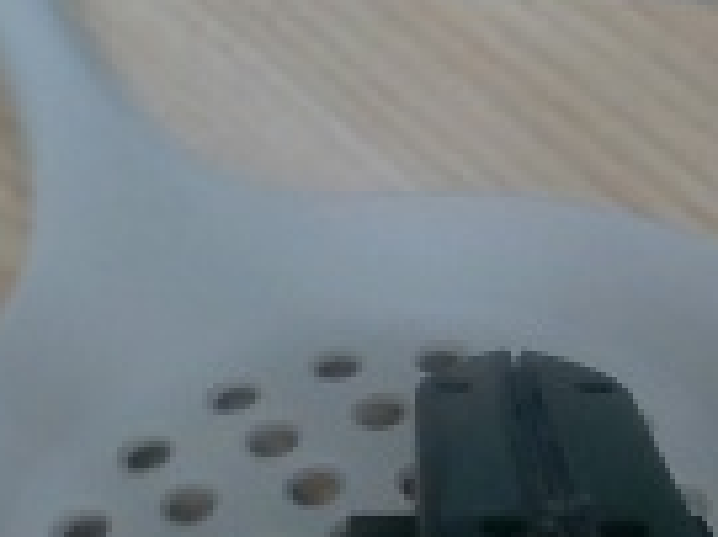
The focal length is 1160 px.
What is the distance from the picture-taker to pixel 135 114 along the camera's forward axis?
17.0 centimetres

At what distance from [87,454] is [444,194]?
62mm

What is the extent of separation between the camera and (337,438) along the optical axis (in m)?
0.132

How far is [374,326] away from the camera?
0.493ft

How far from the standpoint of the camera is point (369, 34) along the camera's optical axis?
0.184m

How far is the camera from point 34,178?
16.2 centimetres

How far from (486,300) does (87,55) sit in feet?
0.229

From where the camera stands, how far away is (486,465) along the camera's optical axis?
0.296 ft

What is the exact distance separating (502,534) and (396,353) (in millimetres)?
65

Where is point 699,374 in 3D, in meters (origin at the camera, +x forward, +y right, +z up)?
(0.150, 0.045, -0.014)

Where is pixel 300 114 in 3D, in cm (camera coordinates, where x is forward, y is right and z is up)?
(17.4, -0.8, 2.2)

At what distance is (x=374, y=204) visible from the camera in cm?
16.2

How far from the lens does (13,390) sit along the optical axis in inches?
5.29

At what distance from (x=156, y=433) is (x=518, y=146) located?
0.240ft

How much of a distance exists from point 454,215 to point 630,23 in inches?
2.17

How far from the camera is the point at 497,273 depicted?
6.12 inches

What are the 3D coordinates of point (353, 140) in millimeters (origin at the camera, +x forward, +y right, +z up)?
(172, -1, 18)
